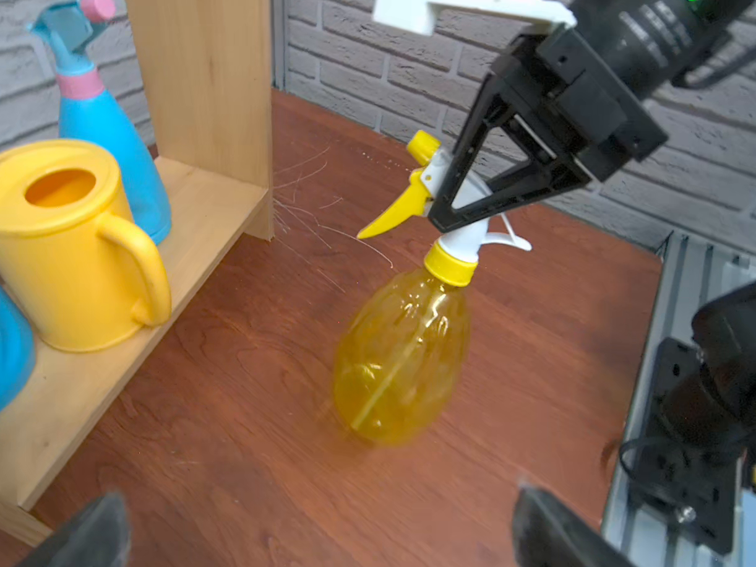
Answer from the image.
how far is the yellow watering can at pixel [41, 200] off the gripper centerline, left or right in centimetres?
The side offset from the fingertips to the yellow watering can works out to 18.3 cm left.
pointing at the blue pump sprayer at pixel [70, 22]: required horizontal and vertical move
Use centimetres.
To line the gripper up with the blue pump sprayer at pixel [70, 22], it should move 16.7 cm left and 10.1 cm up.
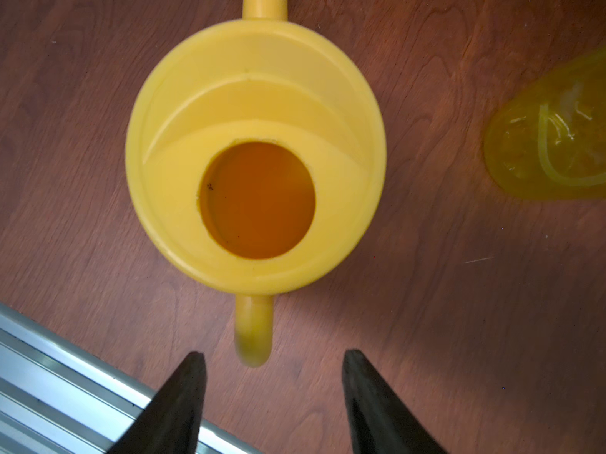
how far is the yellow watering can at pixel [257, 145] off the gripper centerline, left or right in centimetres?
The side offset from the fingertips to the yellow watering can works out to 0.8 cm left.
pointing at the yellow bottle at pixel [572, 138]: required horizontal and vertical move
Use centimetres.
To line the gripper up with the yellow bottle at pixel [572, 138], it should move 18.7 cm right and 5.8 cm up.
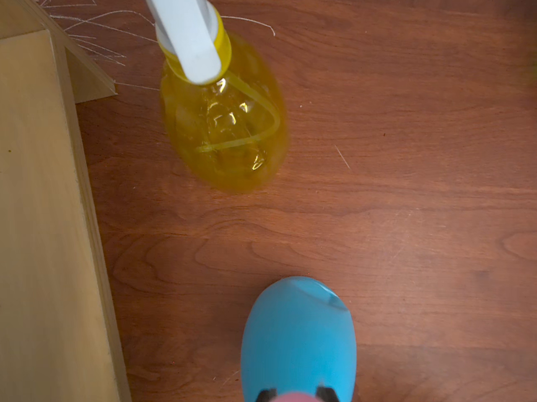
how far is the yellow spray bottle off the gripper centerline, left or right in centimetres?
The side offset from the fingertips to the yellow spray bottle works out to 4.4 cm left.
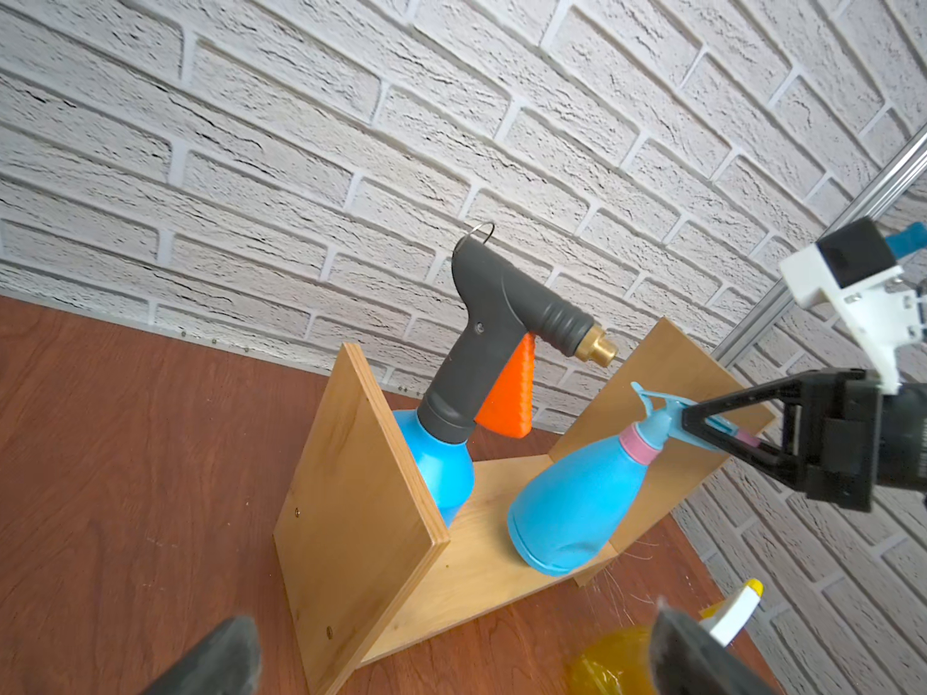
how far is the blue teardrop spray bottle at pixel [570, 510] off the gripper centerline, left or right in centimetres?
The side offset from the fingertips to the blue teardrop spray bottle works out to 9.7 cm right.
